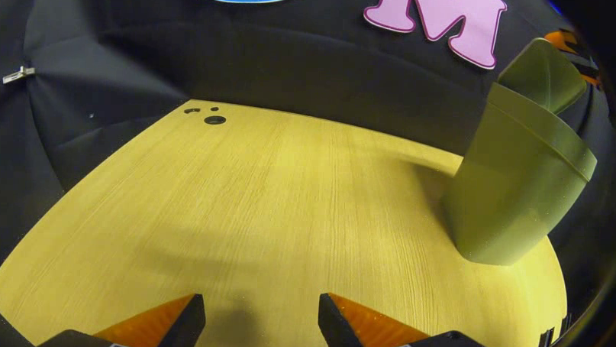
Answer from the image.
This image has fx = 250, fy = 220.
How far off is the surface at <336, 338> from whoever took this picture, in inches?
approximately 4.0in
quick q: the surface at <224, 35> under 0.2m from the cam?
no
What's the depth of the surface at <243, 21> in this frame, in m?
approximately 0.450m
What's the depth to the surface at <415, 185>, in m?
approximately 0.502m
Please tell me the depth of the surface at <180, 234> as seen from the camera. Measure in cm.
approximately 26.8cm
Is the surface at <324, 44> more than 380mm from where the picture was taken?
yes
